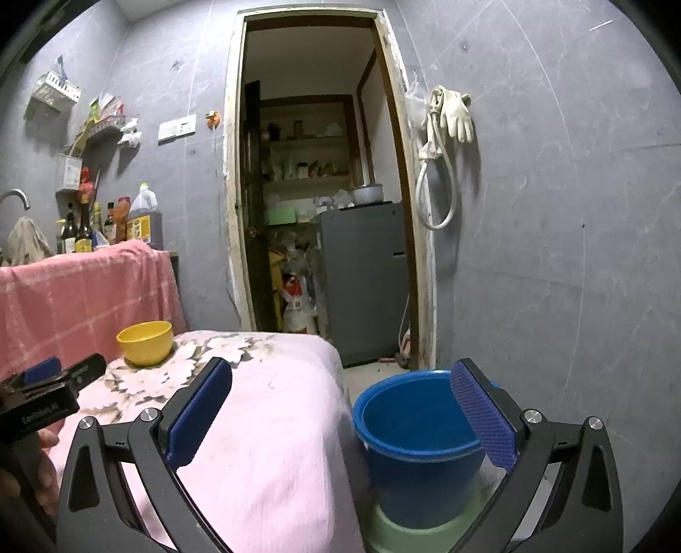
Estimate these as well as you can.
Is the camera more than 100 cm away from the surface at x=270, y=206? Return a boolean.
True
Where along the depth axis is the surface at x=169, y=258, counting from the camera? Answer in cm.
74.3
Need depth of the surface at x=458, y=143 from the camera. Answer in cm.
79.9
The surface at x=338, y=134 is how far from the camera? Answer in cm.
203.8
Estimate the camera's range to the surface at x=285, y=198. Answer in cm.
212.7
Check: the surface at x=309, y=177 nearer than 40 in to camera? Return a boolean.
False
